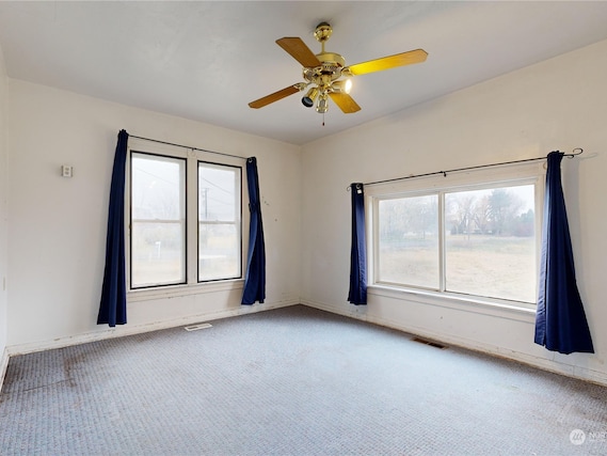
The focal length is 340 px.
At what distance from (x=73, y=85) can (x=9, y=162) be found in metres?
0.95

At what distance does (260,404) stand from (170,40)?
2.75 m

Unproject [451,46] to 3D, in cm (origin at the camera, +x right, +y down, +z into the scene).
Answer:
(117, -143, 265)

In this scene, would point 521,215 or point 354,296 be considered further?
point 354,296

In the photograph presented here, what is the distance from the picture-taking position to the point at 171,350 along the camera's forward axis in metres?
3.36

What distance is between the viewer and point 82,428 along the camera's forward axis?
2.05 meters

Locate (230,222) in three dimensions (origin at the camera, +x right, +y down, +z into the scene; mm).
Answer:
(-1031, -76, 4813)

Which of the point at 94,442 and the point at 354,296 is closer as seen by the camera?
the point at 94,442

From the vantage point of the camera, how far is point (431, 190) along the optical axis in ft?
12.5

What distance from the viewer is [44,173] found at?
11.2 ft

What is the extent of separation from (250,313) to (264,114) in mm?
2715

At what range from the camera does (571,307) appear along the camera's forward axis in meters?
2.65

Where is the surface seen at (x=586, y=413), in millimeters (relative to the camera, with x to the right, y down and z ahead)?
(1853, 1216, 2186)

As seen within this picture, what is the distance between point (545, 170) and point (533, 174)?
0.33 feet

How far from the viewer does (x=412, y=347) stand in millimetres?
3405

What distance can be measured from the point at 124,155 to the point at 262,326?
2.54 metres

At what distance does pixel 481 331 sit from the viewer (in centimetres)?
331

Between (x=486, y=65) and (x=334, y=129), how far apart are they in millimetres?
2137

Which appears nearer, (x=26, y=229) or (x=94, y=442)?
(x=94, y=442)

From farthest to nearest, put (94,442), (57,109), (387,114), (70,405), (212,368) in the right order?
(387,114), (57,109), (212,368), (70,405), (94,442)

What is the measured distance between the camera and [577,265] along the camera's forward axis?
2.73 meters

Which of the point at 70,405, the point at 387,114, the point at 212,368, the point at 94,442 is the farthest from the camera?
the point at 387,114

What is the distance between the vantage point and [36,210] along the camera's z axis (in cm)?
335
